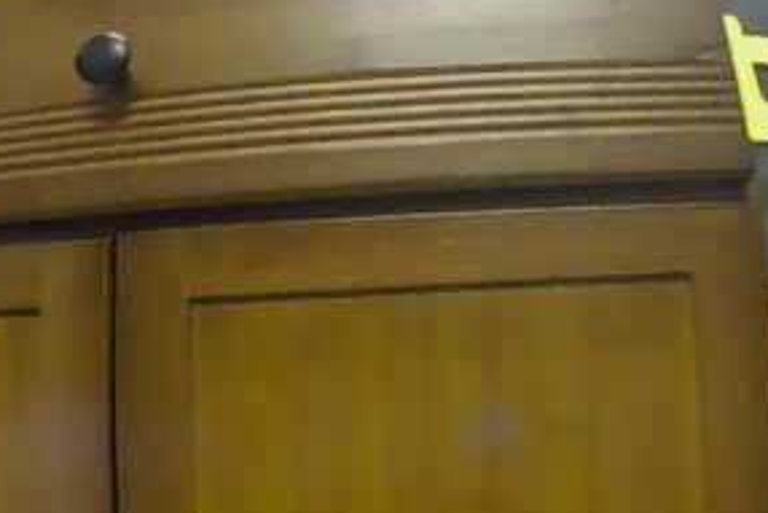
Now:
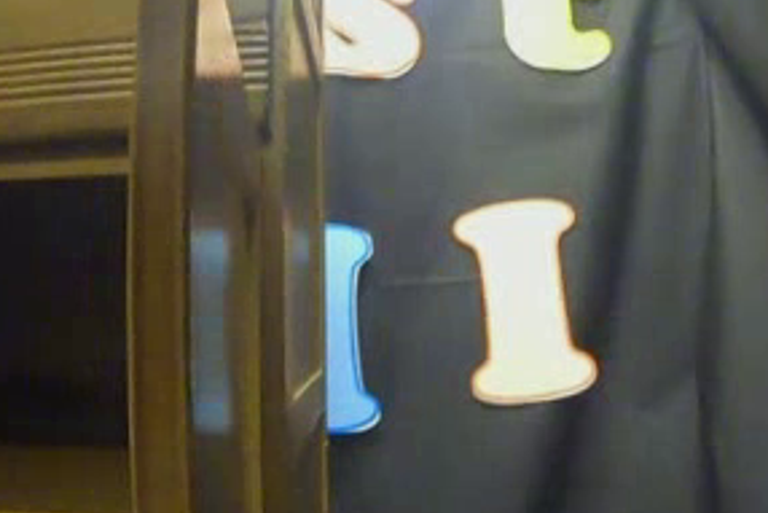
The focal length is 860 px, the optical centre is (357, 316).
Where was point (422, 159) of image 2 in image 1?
hidden
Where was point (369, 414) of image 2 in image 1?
hidden
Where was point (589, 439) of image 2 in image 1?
out of view
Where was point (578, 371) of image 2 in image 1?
out of view
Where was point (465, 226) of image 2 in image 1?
hidden
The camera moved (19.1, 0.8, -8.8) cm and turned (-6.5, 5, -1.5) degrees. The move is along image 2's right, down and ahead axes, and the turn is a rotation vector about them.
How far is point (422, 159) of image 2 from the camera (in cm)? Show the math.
In image 1: hidden, so can't triangulate
Depth ≈ 121.4 cm
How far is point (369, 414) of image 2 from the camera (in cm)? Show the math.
In image 1: hidden, so can't triangulate
Depth ≈ 114.9 cm
